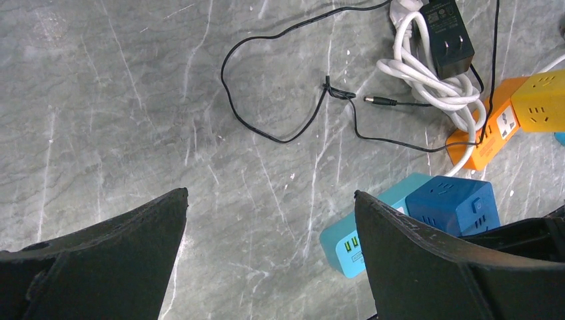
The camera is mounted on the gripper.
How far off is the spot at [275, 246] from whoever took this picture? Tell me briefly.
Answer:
The camera is 11.8 inches from the spot at [275, 246].
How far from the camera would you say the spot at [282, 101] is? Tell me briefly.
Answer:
It's roughly 11.2 inches from the lens.
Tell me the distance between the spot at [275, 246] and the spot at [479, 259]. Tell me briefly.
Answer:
They're about 9.8 inches apart.
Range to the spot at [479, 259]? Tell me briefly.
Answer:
The depth is 2.5 inches.
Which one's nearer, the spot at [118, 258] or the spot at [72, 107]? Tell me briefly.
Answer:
The spot at [118, 258] is closer to the camera.
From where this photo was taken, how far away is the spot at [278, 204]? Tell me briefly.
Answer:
Its depth is about 11.6 inches.
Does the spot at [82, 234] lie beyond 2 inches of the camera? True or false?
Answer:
true
